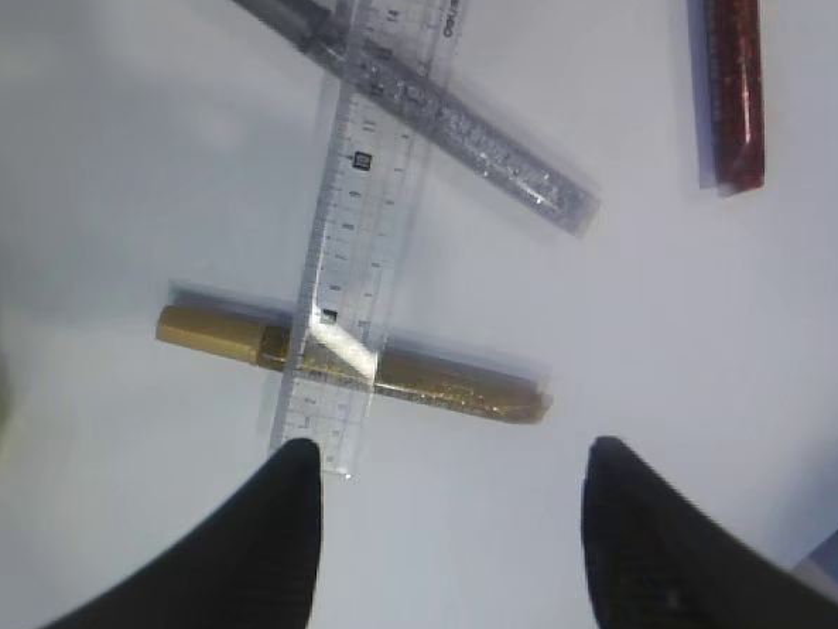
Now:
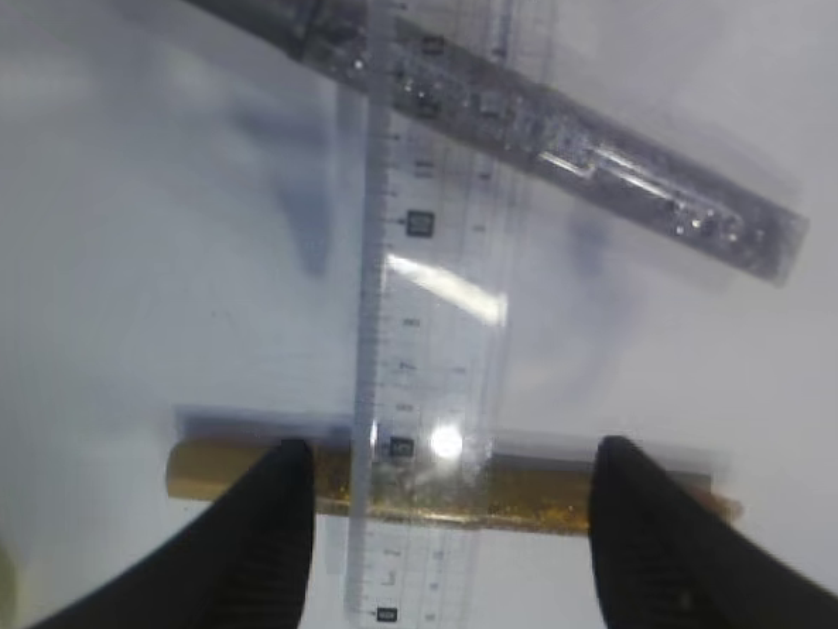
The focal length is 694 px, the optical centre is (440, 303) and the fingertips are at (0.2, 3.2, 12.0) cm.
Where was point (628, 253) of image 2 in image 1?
[487, 205]
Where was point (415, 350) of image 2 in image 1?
[347, 248]
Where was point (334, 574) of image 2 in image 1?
[267, 413]
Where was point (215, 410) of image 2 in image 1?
[198, 287]
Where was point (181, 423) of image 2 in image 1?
[173, 293]
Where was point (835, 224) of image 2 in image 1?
[615, 205]
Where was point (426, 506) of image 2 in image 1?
[338, 369]
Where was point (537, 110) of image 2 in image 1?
[440, 102]
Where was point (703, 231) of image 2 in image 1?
[532, 194]
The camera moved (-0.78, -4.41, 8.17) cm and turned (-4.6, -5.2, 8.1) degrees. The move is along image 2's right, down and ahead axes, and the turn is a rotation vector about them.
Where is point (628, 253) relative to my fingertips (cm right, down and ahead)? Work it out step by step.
Match in image 1: (487, 205)
Lens distortion: small
With the camera's turn undone = (487, 205) rotated by (4.6, 5.2, -8.1) degrees = (533, 136)
Parallax in y = 136 - 253 = -117 px
Pixels from centre = 136 - 303 = -167 px
Depth = (focal length · move down - pixels from centre · move ahead) / parallax = (694 · (-4.41) - (-167) · 8.17) / (-117) = (-3060.54 - (-1364.39)) / (-117) = -1696.15 / (-117) = 14.5 cm
Right of the camera = (x - centre x) · depth / focal length = (628 - 440) · 14.5 / 694 = 3.9 cm
Down from the camera = (y - centre y) · depth / focal length = (253 - 303) · 14.5 / 694 = -1.0 cm
From the fingertips = (right, down, depth) - fingertips = (3.9, -1.0, 14.5) - (0.2, 3.2, 12.0) = (3.7, -4.2, 2.5) cm
Between the fingers? no
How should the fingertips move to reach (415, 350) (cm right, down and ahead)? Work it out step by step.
Match in image 1: (347, 248)
Lens distortion: small
With the camera's turn undone = (347, 248) rotated by (4.6, 5.2, -8.1) degrees = (399, 202)
Parallax in y = 202 - 350 = -148 px
Pixels from centre = 202 - 303 = -101 px
Depth = (focal length · move down - pixels from centre · move ahead) / parallax = (694 · (-4.41) - (-101) · 8.17) / (-148) = (-3060.54 - (-825.17)) / (-148) = -2235.37 / (-148) = 15.1 cm
Right of the camera = (x - centre x) · depth / focal length = (415 - 440) · 15.1 / 694 = -0.5 cm
Down from the camera = (y - centre y) · depth / focal length = (350 - 303) · 15.1 / 694 = 1.0 cm
From the fingertips = (right, down, depth) - fingertips = (-0.5, 1.0, 15.1) - (0.2, 3.2, 12.0) = (-0.7, -2.2, 3.1) cm
Between the fingers? no
